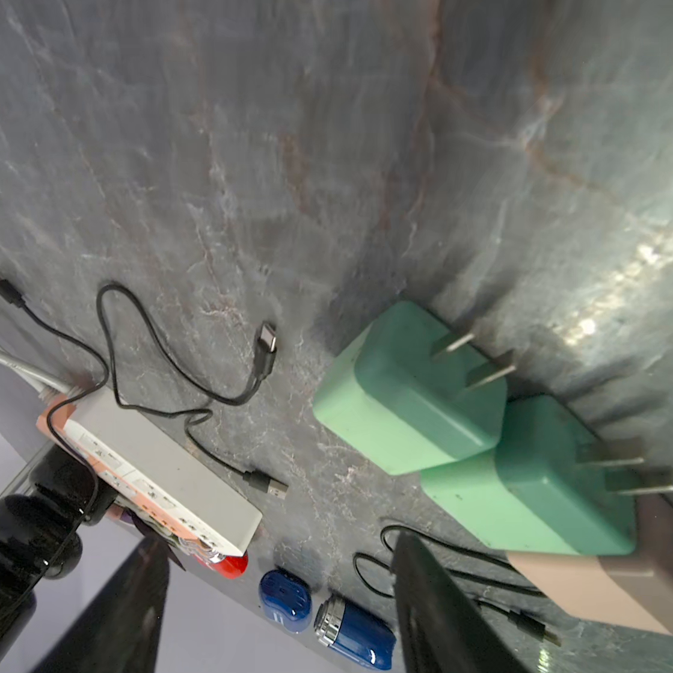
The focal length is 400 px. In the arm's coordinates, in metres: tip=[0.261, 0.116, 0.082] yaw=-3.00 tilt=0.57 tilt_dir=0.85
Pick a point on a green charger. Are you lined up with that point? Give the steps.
Green charger: pixel (412, 393)
Going straight down, the gripper lands at: (347, 400)
Offset right in the picture ≈ 0.017 m
Offset up in the picture ≈ 0.013 m
Picture right, in the arm's axes = (cos(yaw), sin(yaw)) = (cos(-3.00), sin(-3.00)) = (-0.990, -0.141)
Picture up, in the arm's axes = (-sin(yaw), cos(yaw)) = (0.141, -0.990)
Move = offset right × picture right + offset up × picture up = 0.017 × (-0.990, -0.141) + 0.013 × (0.141, -0.990) = (-0.015, -0.015) m
Target = tip + move = (0.261, 0.116) + (-0.015, -0.015) = (0.246, 0.101) m
Length of the move = √((-0.015)² + (-0.015)²) = 0.021 m
Lined up (within 0.02 m)? 0.021 ≥ 0.02, so no
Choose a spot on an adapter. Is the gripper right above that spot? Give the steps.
Adapter: pixel (545, 496)
Going straight down, the gripper lands at: (347, 400)
Offset right in the picture ≈ 0.058 m
Offset up in the picture ≈ -0.006 m
Picture right, in the arm's axes = (cos(yaw), sin(yaw)) = (cos(-3.00), sin(-3.00)) = (-0.990, -0.141)
Picture up, in the arm's axes = (-sin(yaw), cos(yaw)) = (0.141, -0.990)
Move = offset right × picture right + offset up × picture up = 0.058 × (-0.990, -0.141) + (-0.006) × (0.141, -0.990) = (-0.058, -0.002) m
Target = tip + move = (0.261, 0.116) + (-0.058, -0.002) = (0.203, 0.114) m
Length of the move = √((-0.058)² + (-0.002)²) = 0.058 m
Lined up (within 0.02 m)? 0.058 ≥ 0.02, so no
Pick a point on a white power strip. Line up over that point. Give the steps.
White power strip: pixel (139, 461)
Going straight down, the gripper lands at: (347, 400)
Offset right in the picture ≈ -0.131 m
Offset up in the picture ≈ -0.162 m
Picture right, in the arm's axes = (cos(yaw), sin(yaw)) = (cos(-3.00), sin(-3.00)) = (-0.990, -0.141)
Picture up, in the arm's axes = (-sin(yaw), cos(yaw)) = (0.141, -0.990)
Move = offset right × picture right + offset up × picture up = -0.131 × (-0.990, -0.141) + (-0.162) × (0.141, -0.990) = (0.107, 0.179) m
Target = tip + move = (0.261, 0.116) + (0.107, 0.179) = (0.368, 0.295) m
Length of the move = √(0.107² + 0.179²) = 0.209 m
Lined up to begin with (within 0.02 m)? 0.209 ≥ 0.02, so no
